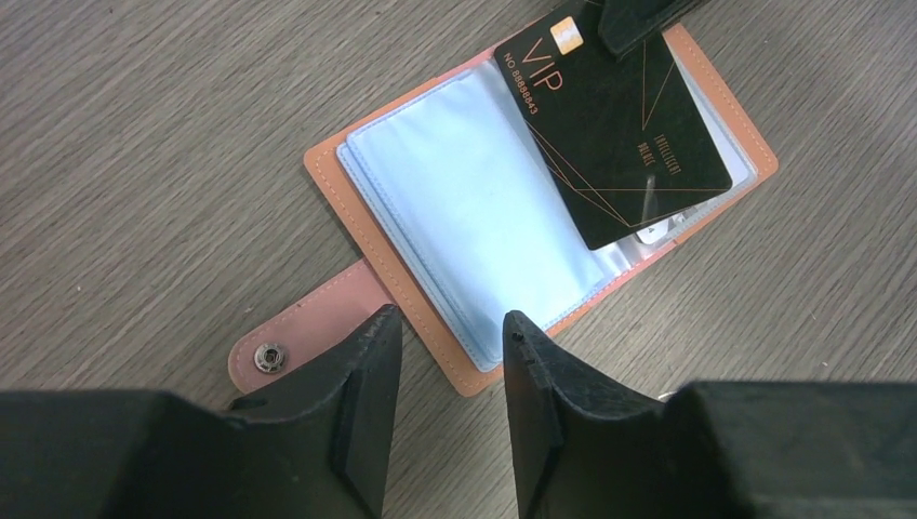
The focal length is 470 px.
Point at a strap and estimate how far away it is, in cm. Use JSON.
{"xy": [287, 341], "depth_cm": 16.1}
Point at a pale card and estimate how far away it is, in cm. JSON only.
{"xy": [661, 225], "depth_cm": 17.5}
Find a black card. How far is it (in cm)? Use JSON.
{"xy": [622, 135], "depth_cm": 16.2}
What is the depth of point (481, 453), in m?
0.17
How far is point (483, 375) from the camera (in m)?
0.17
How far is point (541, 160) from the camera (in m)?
0.17
